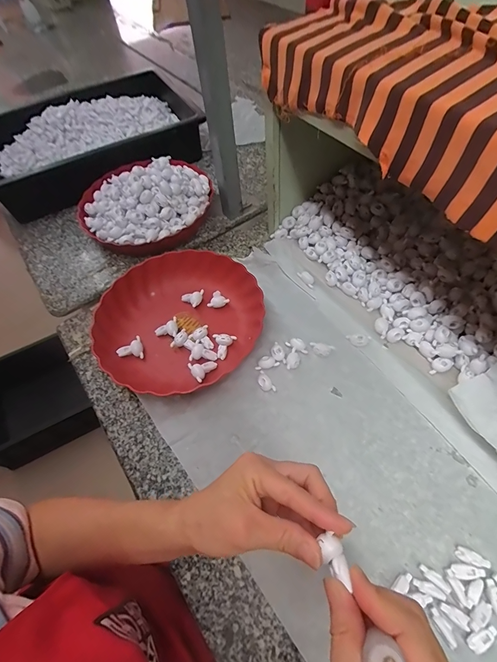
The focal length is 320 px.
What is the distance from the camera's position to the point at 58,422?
1.08m

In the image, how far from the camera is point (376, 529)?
344 millimetres

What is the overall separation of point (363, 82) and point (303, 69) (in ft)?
0.27

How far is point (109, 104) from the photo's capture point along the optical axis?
79.7cm

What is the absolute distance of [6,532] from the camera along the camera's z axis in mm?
263

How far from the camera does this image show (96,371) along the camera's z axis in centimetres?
48.1

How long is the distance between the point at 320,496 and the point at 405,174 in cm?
28.3

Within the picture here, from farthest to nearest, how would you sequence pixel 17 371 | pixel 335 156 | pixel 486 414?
1. pixel 17 371
2. pixel 335 156
3. pixel 486 414

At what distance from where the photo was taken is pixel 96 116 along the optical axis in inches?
30.56

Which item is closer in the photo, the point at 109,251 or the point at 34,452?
the point at 109,251

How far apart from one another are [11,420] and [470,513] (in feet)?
4.44

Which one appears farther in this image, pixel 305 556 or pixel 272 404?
pixel 272 404

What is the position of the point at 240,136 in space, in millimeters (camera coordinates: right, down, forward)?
(-21, -484, 821)

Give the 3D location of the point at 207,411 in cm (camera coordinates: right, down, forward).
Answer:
(-5.4, 10.6, 42.2)

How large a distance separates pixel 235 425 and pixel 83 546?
0.20 metres

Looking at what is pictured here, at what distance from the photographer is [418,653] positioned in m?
0.16

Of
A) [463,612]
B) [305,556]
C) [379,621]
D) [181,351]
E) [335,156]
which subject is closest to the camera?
[379,621]

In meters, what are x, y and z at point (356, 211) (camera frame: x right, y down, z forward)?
(0.178, -0.197, 0.539)

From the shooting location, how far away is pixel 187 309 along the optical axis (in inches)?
20.77

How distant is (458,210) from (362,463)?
0.28 m

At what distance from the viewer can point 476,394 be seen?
373 millimetres

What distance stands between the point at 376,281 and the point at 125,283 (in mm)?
391
